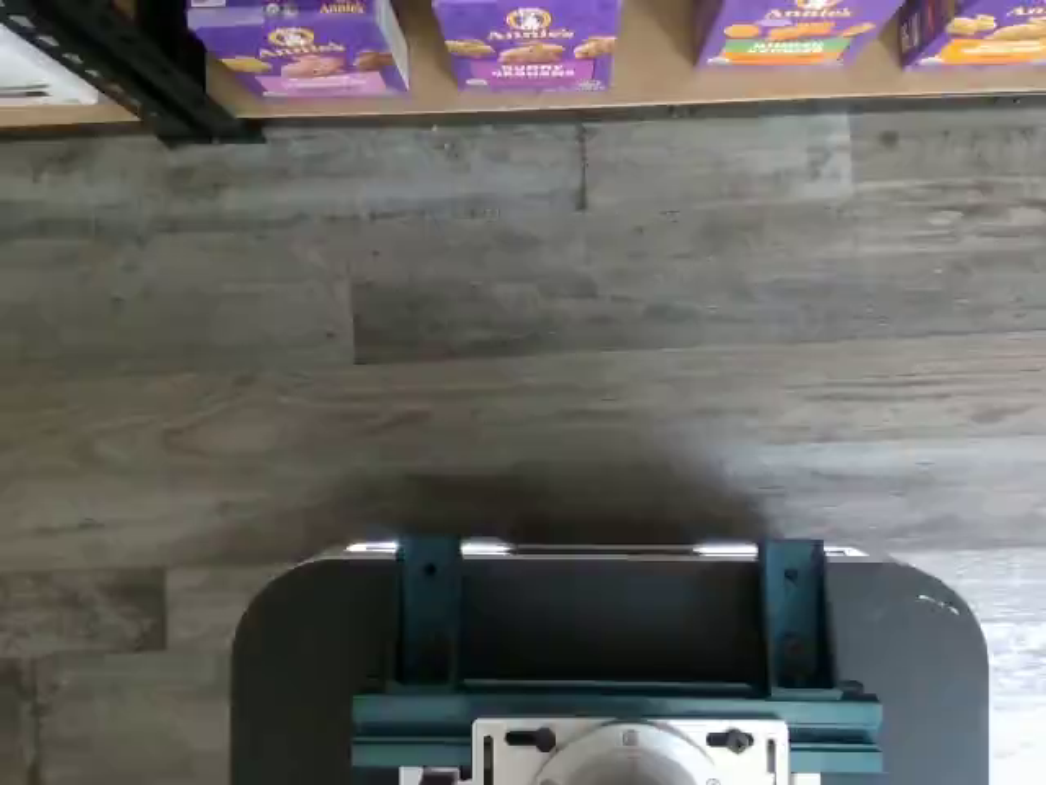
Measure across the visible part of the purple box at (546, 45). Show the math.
Physical size ≈ 13.7 cm
Edge pixels: (447, 45), (615, 45)
Apparent size = 615 - 447 = 168 px
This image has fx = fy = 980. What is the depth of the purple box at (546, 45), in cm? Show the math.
Depth = focal length × physical size / apparent size = 980 × 13.7 / 168 = 79.9 cm
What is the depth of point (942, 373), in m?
0.977
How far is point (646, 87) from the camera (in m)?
0.918
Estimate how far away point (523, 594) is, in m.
0.649
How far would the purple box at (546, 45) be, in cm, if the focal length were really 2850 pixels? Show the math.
Depth = focal length × physical size / apparent size = 2850 × 13.7 / 168 = 232.4 cm
